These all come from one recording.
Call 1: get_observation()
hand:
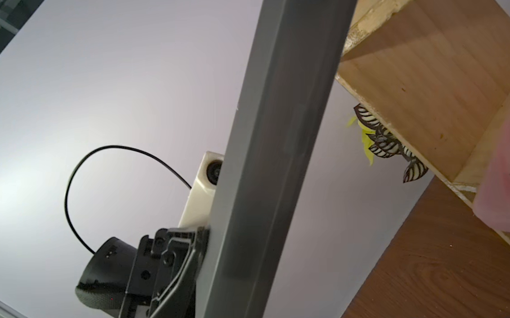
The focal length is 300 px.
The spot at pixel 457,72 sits 14.1 inches from the camera.
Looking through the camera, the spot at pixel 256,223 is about 4.8 inches away.
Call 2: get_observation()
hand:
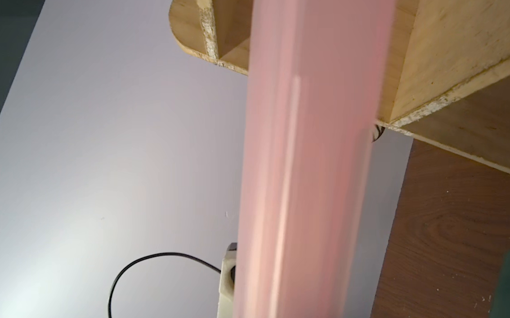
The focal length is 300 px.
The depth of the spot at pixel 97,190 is 27.4 inches.
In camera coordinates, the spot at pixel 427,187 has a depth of 23.7 inches.
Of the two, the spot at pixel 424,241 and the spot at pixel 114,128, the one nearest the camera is the spot at pixel 424,241.
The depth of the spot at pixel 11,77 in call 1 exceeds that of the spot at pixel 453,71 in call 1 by 11.7 inches.
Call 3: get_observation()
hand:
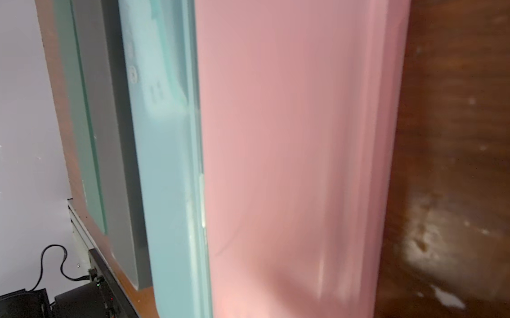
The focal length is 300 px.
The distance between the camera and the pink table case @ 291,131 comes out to 3.5 inches.
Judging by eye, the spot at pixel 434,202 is 3.0 inches from the camera.
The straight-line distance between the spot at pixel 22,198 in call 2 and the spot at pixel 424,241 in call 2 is 33.7 inches.
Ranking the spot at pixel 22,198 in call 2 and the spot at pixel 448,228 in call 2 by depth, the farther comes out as the spot at pixel 22,198 in call 2.
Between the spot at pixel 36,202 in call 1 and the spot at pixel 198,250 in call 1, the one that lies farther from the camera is the spot at pixel 36,202 in call 1.
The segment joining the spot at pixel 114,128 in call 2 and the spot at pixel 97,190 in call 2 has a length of 5.5 inches.
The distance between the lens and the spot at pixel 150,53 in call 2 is 29.0 inches.
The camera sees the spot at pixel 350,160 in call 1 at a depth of 29.6 inches.
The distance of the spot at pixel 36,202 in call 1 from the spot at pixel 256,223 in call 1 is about 28.6 inches.
